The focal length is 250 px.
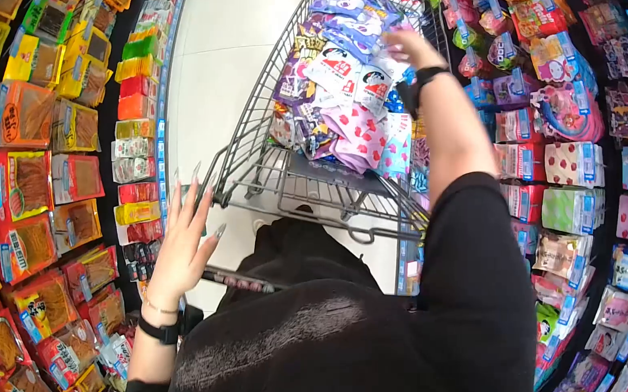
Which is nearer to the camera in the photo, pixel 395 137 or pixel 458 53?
pixel 395 137

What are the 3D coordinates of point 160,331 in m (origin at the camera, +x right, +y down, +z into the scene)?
(-0.221, 0.193, 0.263)

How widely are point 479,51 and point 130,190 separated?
1.806 m

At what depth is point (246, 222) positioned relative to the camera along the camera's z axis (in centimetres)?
126.2

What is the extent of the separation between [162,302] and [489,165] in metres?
0.454

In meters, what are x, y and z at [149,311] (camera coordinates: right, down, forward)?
(-0.234, 0.162, 0.264)

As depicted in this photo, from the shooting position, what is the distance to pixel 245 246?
1.299m

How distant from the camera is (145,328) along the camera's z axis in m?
0.261

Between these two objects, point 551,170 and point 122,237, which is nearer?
point 551,170

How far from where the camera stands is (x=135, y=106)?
2.996 ft

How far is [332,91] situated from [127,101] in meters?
1.013

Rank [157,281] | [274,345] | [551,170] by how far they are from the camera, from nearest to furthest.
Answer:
1. [274,345]
2. [157,281]
3. [551,170]

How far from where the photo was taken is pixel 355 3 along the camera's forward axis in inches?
22.24

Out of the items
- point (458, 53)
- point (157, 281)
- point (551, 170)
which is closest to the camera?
point (157, 281)

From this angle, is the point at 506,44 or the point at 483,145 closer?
the point at 483,145

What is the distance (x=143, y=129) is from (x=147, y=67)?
1.083 feet

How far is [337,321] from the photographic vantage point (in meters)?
0.217

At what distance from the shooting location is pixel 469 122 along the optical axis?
26.0cm

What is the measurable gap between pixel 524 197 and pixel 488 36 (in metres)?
0.790

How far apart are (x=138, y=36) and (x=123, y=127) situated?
0.529 metres

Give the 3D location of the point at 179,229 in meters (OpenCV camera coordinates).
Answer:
(-0.192, 0.047, 0.315)

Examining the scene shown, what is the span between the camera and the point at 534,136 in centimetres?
59.4

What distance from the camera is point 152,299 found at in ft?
0.888
